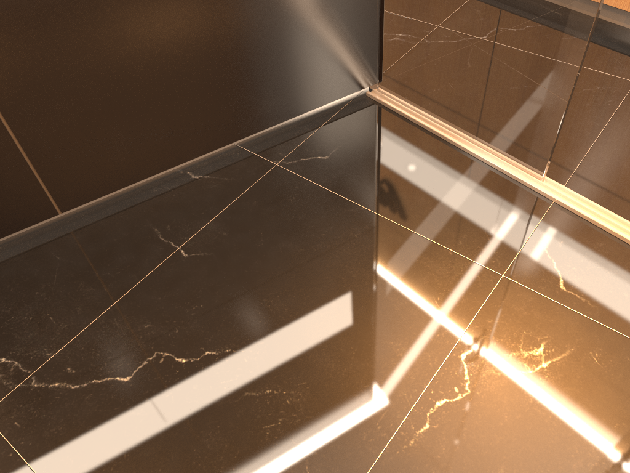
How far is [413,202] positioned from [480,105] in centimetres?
46

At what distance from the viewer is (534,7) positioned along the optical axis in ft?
5.60

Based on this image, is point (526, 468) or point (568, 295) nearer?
point (526, 468)

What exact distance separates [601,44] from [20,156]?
2.64 meters

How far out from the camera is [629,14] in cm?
272

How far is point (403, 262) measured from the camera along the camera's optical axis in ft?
6.17

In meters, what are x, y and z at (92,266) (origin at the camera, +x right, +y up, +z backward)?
(-0.80, -0.11, -1.97)

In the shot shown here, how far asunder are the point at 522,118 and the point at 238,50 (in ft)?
3.51

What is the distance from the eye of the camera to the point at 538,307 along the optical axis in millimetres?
1727

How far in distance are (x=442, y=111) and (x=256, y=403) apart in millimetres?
1404

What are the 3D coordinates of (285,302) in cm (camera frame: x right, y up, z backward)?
(-10, -22, -181)

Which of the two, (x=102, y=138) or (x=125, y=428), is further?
(x=102, y=138)

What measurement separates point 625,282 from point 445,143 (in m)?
0.87

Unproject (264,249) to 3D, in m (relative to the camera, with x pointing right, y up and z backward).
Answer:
(-0.18, -0.05, -1.97)

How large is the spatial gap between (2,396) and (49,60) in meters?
1.05

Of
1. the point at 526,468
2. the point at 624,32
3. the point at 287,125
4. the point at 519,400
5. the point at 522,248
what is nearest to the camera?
the point at 526,468

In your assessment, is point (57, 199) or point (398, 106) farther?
point (398, 106)

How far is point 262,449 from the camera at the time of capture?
149 cm

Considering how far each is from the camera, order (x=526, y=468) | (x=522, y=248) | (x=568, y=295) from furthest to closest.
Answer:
(x=522, y=248), (x=568, y=295), (x=526, y=468)

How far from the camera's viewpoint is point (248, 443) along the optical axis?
1506 mm

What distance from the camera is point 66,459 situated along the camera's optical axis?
151 centimetres

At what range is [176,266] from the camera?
76.4 inches

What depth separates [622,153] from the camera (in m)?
2.16
